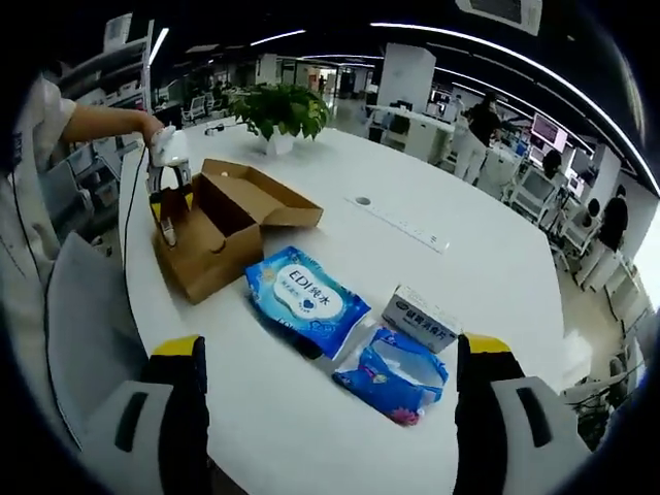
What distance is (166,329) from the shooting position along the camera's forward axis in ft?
0.836

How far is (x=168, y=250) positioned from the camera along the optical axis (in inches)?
14.68

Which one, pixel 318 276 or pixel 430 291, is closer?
pixel 318 276

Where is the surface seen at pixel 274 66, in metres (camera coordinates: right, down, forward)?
(-1.641, -5.161, 4.617)

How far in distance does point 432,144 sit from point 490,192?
3.411ft

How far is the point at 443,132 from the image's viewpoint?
2.572 meters

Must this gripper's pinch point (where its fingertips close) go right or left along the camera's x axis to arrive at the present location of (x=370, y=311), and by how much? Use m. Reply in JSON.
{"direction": "right", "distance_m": 0.052}

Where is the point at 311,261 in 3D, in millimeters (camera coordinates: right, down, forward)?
(-31, 29, 350)

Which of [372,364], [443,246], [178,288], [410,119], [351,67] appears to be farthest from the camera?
[351,67]

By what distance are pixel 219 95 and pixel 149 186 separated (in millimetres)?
6255

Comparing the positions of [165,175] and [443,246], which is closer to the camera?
[443,246]

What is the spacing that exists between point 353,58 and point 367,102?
1472 millimetres

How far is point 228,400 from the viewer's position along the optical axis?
0.666 ft

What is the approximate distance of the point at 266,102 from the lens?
596 millimetres

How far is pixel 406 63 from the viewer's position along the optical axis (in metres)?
3.715

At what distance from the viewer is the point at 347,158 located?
820mm

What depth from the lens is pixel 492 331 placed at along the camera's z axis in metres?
0.303

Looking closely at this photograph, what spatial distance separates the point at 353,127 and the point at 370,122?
0.448m

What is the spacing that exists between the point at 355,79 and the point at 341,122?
1.862 metres

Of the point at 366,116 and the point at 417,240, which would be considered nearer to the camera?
the point at 417,240

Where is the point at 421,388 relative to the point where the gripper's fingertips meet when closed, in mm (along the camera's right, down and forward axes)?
(90, 107, 61)

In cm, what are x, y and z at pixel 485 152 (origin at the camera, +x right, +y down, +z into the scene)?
(180.8, -107.4, 191.5)

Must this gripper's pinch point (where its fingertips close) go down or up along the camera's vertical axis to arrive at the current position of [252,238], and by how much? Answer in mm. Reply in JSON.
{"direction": "up", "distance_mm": 63}

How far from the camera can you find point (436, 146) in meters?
2.681

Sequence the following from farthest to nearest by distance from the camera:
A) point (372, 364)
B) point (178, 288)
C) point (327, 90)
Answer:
point (327, 90)
point (178, 288)
point (372, 364)

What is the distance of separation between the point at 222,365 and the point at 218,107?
21.349 feet

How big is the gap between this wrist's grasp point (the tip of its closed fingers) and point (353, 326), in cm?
15.0
